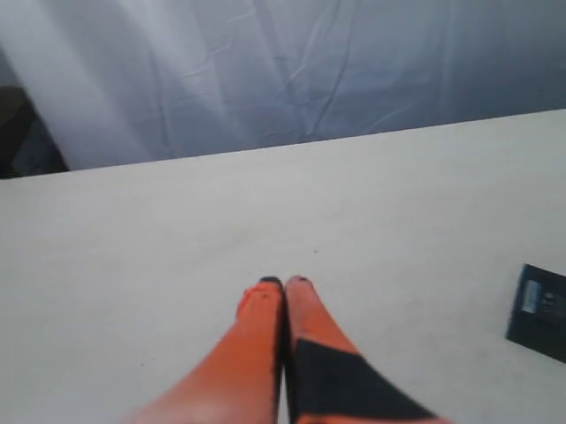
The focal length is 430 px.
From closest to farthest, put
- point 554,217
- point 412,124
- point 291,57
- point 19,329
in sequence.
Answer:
point 19,329
point 554,217
point 291,57
point 412,124

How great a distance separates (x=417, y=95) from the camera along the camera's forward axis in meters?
0.820

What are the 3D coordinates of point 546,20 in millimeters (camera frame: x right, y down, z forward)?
(452, -293, 749)

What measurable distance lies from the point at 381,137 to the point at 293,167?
0.159 m

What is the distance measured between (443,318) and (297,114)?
1.622 feet

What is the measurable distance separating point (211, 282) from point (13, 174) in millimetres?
555

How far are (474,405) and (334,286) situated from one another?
16.8 cm

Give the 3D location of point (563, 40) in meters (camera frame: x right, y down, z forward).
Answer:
(0.497, -0.269, 0.774)

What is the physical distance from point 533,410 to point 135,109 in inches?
27.51

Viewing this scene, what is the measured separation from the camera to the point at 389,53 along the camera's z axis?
76.5cm

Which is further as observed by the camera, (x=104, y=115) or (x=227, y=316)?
(x=104, y=115)

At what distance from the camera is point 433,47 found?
2.501 ft

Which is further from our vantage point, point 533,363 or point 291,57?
point 291,57

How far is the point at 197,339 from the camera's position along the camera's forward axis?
0.439 m

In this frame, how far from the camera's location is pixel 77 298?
492mm

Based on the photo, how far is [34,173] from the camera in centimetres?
88.3

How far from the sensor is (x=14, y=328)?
466 millimetres

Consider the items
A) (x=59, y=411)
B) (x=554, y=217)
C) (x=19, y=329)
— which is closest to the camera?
(x=59, y=411)

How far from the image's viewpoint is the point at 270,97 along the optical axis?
31.48 inches

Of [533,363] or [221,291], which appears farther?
[221,291]

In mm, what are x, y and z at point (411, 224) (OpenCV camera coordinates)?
(162, 40, 544)

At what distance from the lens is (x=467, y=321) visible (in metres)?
0.434

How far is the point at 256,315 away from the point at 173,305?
0.410 m
